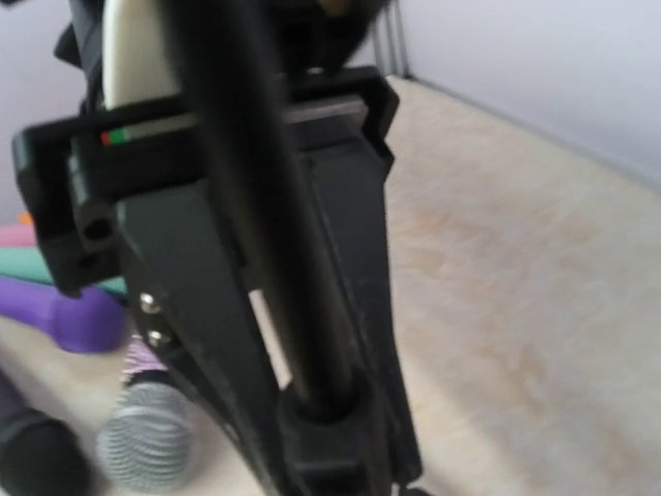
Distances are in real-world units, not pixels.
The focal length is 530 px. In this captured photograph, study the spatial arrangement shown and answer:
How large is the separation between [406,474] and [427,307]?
22.2 cm

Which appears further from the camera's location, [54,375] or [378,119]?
[54,375]

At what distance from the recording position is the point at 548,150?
1.470 ft

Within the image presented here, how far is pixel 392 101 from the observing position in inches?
5.56

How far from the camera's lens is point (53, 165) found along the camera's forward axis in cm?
11.1

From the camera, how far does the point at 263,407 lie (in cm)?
10.2

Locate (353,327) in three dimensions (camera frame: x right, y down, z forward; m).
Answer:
(0.006, 0.017, 0.116)

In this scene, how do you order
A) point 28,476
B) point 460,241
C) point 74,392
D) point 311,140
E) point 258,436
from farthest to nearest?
point 460,241 > point 74,392 > point 28,476 > point 311,140 > point 258,436

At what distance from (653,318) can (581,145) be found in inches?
9.37

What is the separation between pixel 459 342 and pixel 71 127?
24.8cm

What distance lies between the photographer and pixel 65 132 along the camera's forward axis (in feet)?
0.363

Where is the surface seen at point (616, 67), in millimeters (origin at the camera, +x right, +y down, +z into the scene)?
(244, -151, 395)

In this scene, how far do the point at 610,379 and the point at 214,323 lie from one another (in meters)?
0.240

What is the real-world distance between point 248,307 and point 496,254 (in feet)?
0.925

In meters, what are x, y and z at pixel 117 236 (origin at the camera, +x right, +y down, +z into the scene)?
(-0.044, -0.003, 0.106)

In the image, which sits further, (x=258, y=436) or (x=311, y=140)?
(x=311, y=140)

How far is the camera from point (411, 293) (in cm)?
34.1

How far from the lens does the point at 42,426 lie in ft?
0.812

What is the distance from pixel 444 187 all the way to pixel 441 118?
138mm

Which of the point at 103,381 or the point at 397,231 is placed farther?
the point at 397,231

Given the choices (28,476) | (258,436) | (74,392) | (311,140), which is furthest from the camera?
(74,392)

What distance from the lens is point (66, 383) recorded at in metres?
0.332

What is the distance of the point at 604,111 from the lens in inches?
16.79
